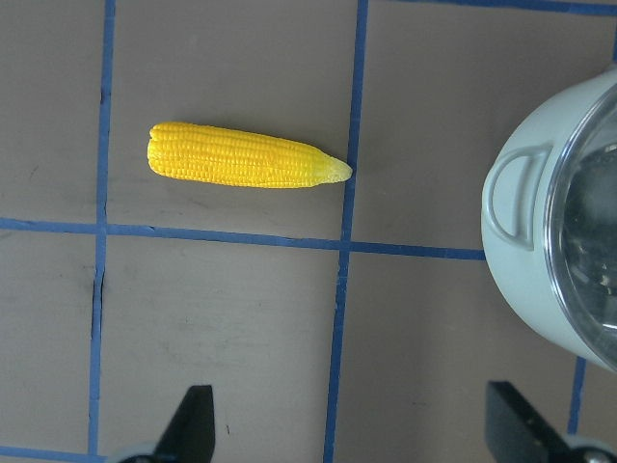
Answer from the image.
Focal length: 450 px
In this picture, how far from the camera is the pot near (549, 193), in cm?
29.1 cm
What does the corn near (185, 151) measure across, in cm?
4.4 cm
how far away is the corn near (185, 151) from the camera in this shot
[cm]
38.1 cm
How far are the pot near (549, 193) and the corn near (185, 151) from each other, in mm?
282 mm
